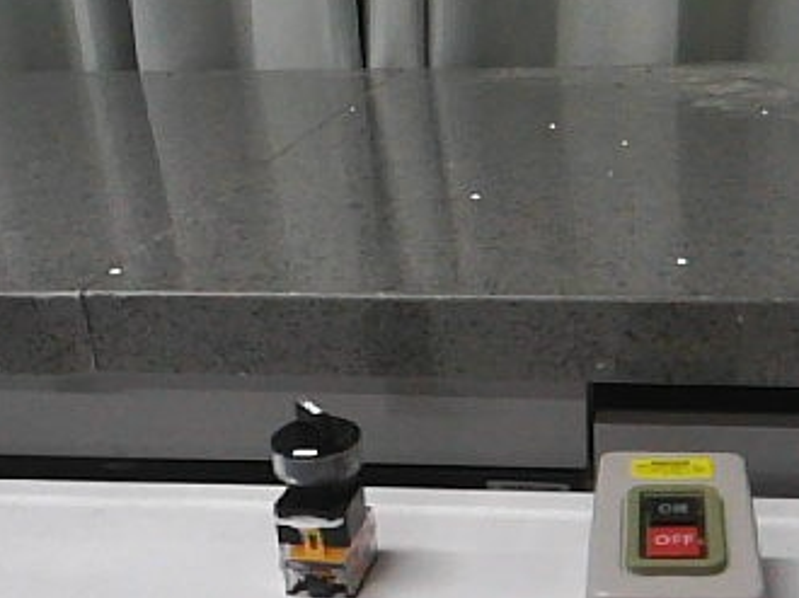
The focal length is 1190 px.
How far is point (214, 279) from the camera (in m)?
0.54
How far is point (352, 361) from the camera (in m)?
0.52
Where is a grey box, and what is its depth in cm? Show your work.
Position in the image: (679, 587)
Edge pixels: (587, 585), (766, 585)
Size in pixels = 766 − 587 = 179 px
Real size ≈ 5.6 cm
Distance = focal length × real size / size in pixels = 1190 × 5.6 / 179 = 37.2 cm
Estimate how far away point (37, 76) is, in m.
1.10
